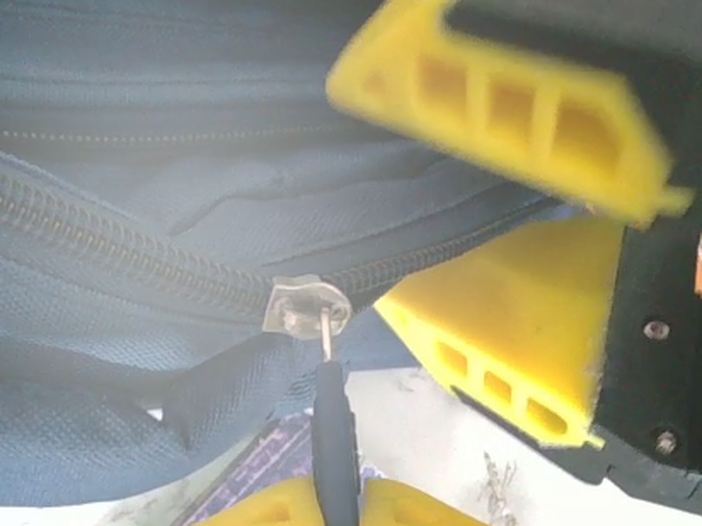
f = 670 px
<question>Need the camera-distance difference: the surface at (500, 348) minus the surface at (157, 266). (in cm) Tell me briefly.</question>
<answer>About 2.2 cm further away.</answer>
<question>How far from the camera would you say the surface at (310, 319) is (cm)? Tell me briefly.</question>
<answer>The camera is 11.4 cm from the surface at (310, 319).</answer>
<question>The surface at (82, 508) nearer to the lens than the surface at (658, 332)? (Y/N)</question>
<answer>N</answer>
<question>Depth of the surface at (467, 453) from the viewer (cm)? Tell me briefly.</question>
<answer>The camera is 22.9 cm from the surface at (467, 453).</answer>
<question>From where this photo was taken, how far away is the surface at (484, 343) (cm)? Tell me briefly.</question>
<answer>Its depth is about 13.5 cm.</answer>
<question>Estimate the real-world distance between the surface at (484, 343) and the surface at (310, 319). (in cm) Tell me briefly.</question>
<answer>Around 4.0 cm.</answer>
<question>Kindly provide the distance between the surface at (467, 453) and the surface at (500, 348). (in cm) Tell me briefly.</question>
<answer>Estimated: 10.8 cm.</answer>
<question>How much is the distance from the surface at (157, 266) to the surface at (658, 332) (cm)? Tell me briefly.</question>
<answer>Close to 9.2 cm.</answer>
